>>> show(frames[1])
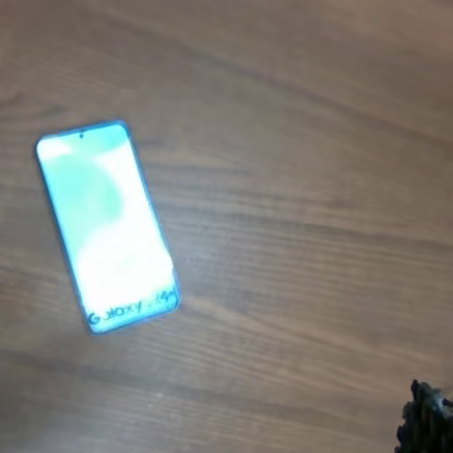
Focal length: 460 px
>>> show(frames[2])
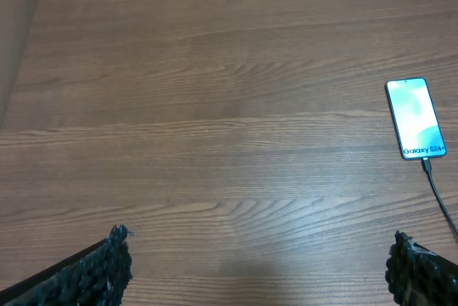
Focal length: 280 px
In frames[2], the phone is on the right.
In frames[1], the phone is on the left.
